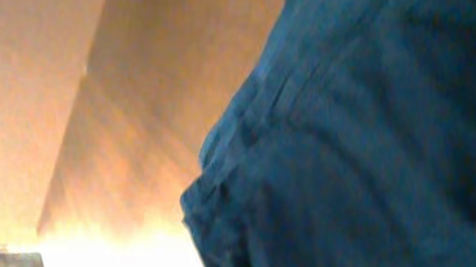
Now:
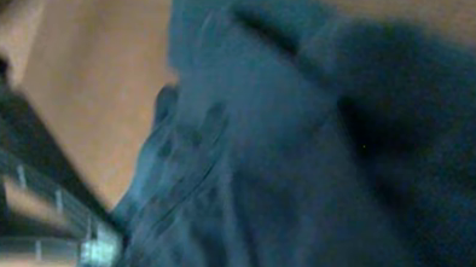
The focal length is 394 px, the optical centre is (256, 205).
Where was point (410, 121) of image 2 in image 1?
out of view
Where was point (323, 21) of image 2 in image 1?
out of view
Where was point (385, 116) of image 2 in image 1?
out of view
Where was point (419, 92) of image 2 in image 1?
out of view
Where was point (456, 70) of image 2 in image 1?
out of view
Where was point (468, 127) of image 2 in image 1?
out of view
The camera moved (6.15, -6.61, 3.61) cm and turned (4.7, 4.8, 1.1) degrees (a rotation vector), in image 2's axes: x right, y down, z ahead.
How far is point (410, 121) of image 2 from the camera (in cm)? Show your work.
Same point in image 1: out of view, so can't triangulate
Estimated depth ~ 15.4 cm
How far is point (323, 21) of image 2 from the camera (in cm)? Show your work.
Same point in image 1: out of view, so can't triangulate
Estimated depth ~ 19.7 cm
